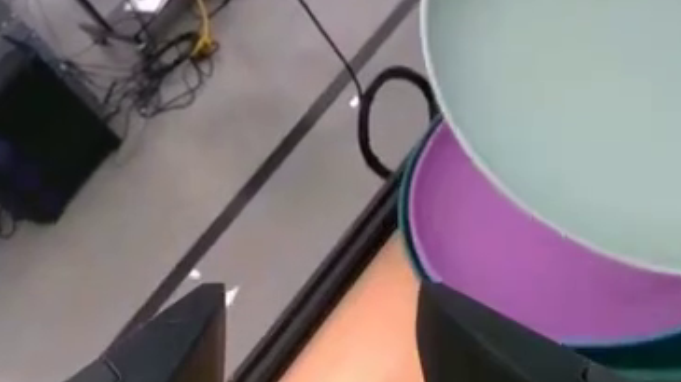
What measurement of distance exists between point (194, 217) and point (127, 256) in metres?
0.294

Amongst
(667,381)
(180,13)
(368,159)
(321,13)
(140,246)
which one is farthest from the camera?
(180,13)

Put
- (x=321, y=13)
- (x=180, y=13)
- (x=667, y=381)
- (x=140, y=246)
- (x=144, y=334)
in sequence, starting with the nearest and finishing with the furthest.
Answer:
(x=144, y=334)
(x=667, y=381)
(x=140, y=246)
(x=321, y=13)
(x=180, y=13)

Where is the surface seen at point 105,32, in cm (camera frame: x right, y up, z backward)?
(-126.8, 85.5, -315.1)

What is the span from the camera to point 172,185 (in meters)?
2.266

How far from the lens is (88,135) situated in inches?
97.34

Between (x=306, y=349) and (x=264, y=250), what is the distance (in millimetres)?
1444

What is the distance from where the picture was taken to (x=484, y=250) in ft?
1.206

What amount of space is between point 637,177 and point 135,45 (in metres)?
3.100

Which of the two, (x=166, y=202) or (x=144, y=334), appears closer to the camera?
(x=144, y=334)

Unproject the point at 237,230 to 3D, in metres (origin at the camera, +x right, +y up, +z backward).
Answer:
(-0.339, -0.129, -1.949)

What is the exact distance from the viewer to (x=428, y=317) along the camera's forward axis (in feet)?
0.342

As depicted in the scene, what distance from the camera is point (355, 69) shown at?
2202 millimetres

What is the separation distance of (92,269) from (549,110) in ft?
7.159

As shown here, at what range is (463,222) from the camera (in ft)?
1.267

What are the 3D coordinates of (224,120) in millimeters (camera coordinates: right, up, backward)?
(-464, 280, -2375)

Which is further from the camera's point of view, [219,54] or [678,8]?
[219,54]

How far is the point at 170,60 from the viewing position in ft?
9.319

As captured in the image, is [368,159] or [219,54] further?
[219,54]

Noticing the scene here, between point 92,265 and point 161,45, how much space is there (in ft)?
4.109

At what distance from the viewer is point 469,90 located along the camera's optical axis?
0.811ft

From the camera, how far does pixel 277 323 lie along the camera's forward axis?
0.410 metres

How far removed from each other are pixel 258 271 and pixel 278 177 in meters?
0.371
